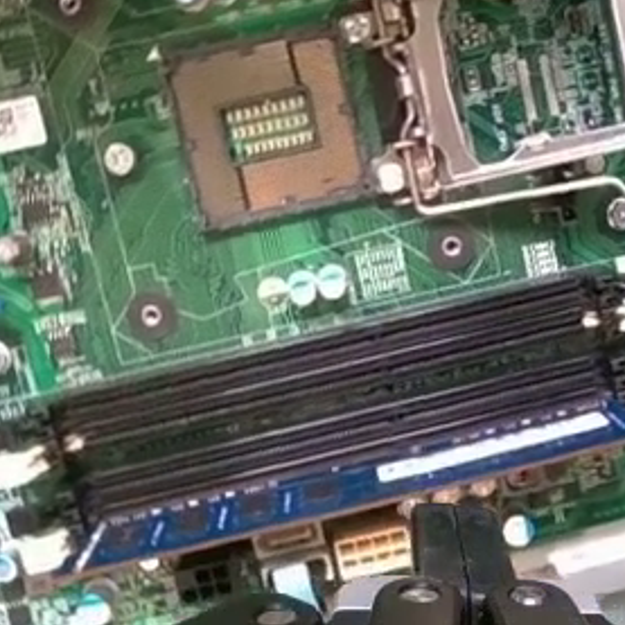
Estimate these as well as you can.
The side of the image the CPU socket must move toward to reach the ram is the right.
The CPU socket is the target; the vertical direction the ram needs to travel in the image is up.
